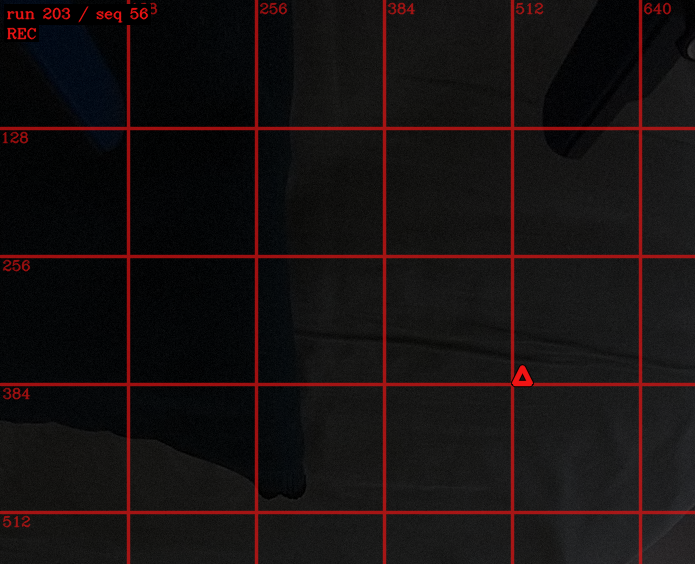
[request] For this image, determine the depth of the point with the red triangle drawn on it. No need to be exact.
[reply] roughly 293 millimeters
